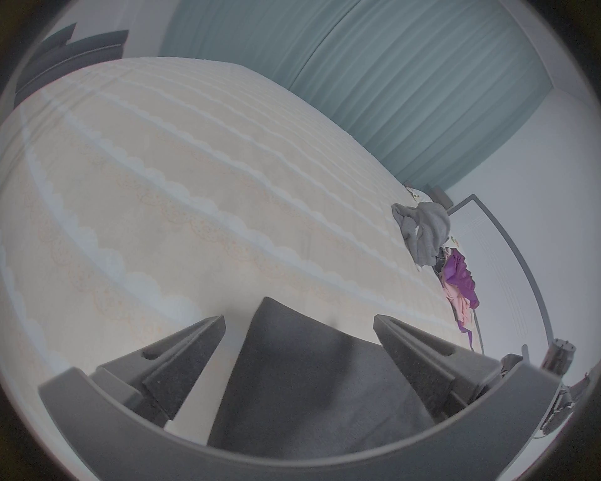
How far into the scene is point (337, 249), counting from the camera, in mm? 192
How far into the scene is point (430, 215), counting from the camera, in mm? 357
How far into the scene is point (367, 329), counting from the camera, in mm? 153
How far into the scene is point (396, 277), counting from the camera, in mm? 245
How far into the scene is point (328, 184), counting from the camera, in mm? 273
